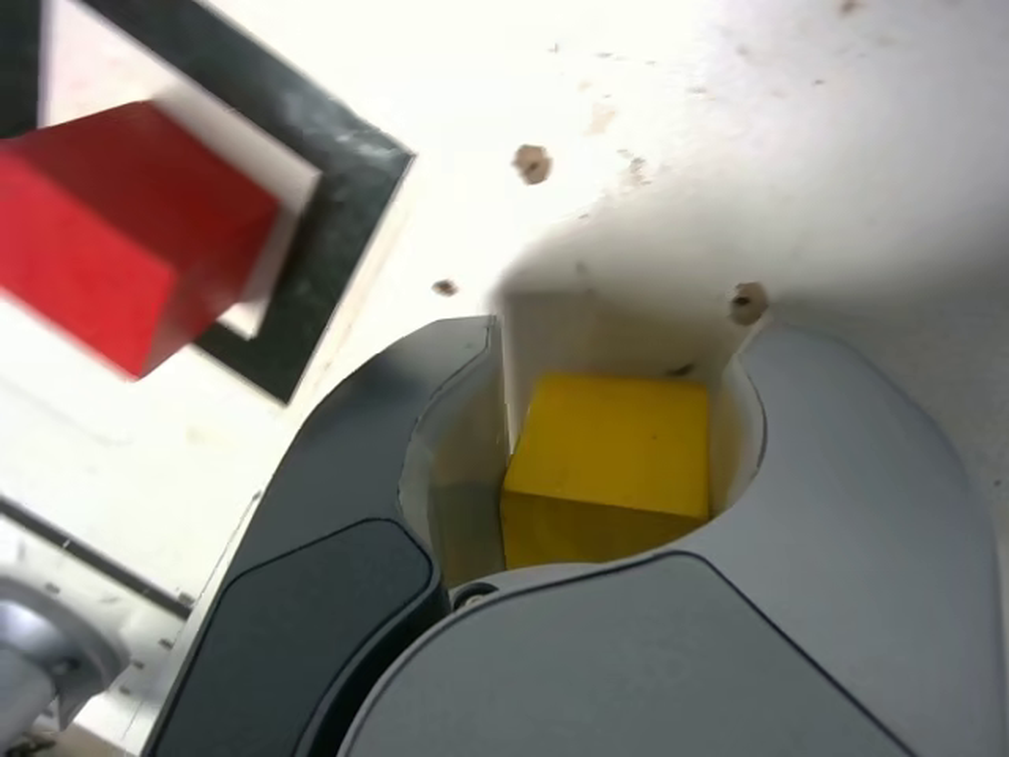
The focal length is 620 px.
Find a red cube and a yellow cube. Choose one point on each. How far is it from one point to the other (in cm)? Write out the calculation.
Red cube: at (134, 232), depth ≈ 12.2 cm
Yellow cube: at (607, 472), depth ≈ 12.1 cm
Difference across the image ≈ 10.6 cm
Depth difference = 12.2 - 12.1 = 0.1 cm
Straight-line distance = √(difference across the image² + depth difference²) = √(10.6² + 0.1²) = 10.6 cm
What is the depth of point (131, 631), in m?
0.34
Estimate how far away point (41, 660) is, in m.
0.35
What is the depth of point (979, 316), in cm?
12.2
